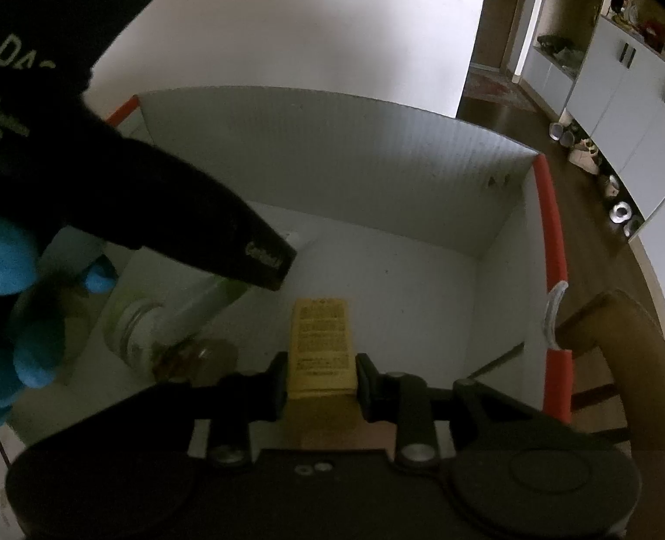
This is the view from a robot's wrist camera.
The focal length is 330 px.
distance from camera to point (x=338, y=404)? About 4.9 in.
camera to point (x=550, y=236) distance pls 4.8 in or so.
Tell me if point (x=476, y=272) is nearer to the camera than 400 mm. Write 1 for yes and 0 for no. 1
